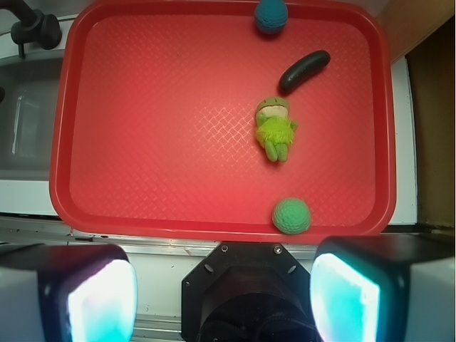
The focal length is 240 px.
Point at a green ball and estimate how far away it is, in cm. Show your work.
Pixel: (291, 214)
Opposite edges: (273, 216), (311, 216)
Size in the image = 311 − 273 = 38 px
True size ≈ 4.0 cm
Distance from the camera = focal length × true size / size in the image = 240 × 4.0 / 38 = 25.3 cm
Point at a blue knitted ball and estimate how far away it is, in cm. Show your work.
Pixel: (271, 15)
Opposite edges: (255, 17), (287, 17)
Size in the image = 287 − 255 = 32 px
True size ≈ 3.9 cm
Distance from the camera = focal length × true size / size in the image = 240 × 3.9 / 32 = 29.2 cm
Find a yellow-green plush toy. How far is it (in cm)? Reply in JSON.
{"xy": [274, 132], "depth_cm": 25.3}
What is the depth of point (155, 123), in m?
0.293
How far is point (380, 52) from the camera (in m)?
0.277
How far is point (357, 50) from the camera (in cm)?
29.2
